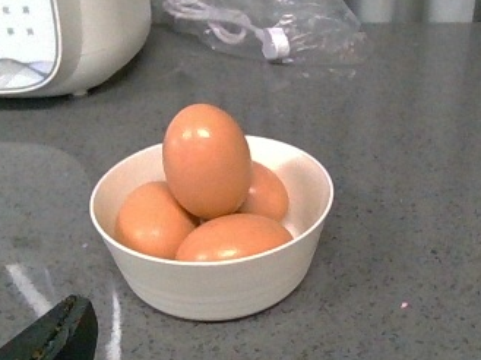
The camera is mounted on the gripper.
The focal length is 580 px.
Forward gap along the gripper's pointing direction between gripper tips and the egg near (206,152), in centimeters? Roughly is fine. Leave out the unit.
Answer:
16
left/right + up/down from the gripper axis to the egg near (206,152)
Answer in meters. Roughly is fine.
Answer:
0.04 to the left, 0.05 down
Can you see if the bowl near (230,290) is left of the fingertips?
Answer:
Yes.
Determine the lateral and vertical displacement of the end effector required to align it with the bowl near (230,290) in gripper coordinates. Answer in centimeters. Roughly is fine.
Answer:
3 to the left, 10 down
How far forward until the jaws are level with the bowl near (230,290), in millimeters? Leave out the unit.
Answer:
117
